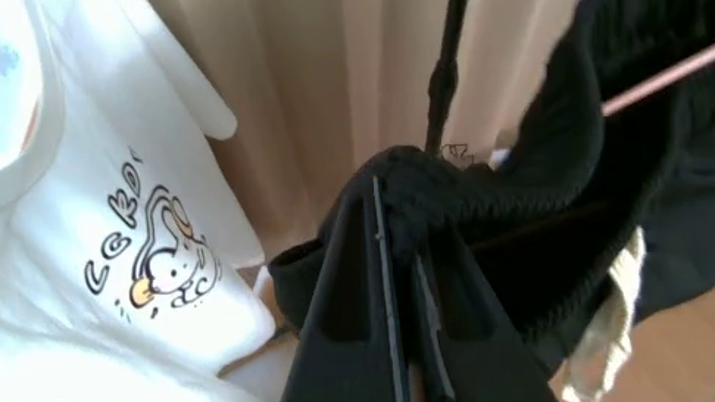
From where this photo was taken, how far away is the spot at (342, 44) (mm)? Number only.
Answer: 725
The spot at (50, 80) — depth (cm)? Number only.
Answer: 36.2
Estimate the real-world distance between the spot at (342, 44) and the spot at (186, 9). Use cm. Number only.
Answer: 25.4
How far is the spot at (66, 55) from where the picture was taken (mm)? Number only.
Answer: 395
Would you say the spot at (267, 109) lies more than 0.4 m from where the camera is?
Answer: Yes.
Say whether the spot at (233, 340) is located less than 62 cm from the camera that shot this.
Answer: No.
